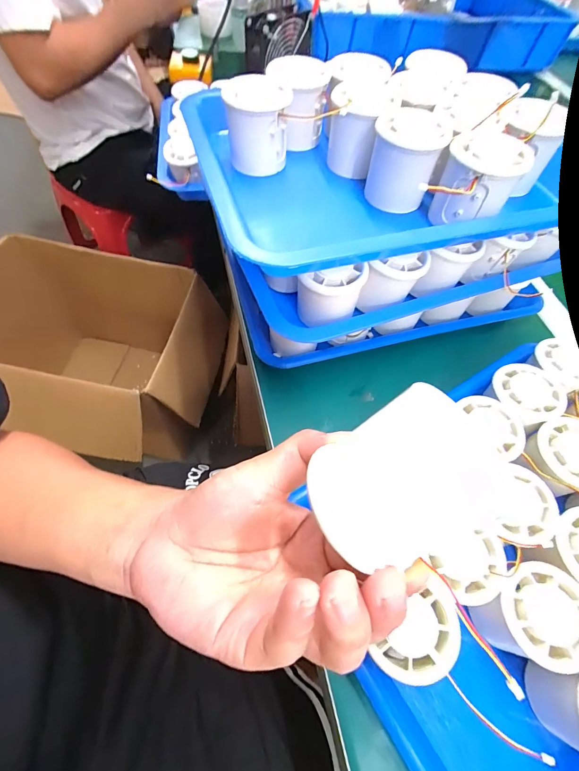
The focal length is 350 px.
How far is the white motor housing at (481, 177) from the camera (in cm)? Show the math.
Opposite edges: (429, 221), (533, 150)
Physical size ≈ 9.7 cm
Apparent size = sqrt((533 - 429)^2 + (221 - 150)^2) = 126 px
Distance from the camera = focal length * physical size / apparent size = 350 * 9.7 / 126 = 26.9 cm
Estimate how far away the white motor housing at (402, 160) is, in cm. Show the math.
Opposite edges: (416, 108), (398, 214)
Physical size ≈ 9.0 cm
Apparent size = sqrt((416 - 398)^2 + (214 - 108)^2) = 108 px
Distance from the camera = focal length * physical size / apparent size = 350 * 9.0 / 108 = 29.2 cm
